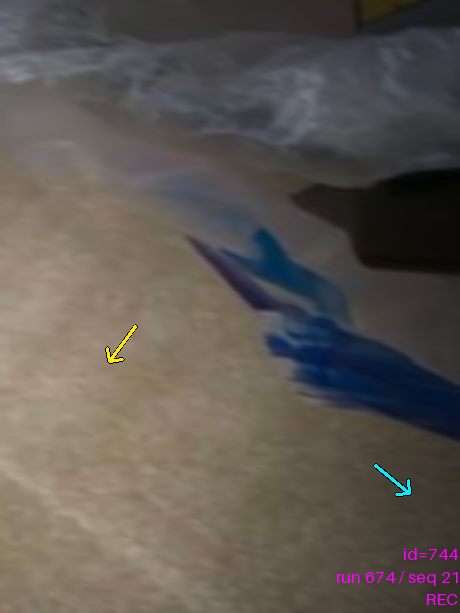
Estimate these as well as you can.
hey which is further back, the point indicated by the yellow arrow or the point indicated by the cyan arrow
My answer is the point indicated by the yellow arrow.
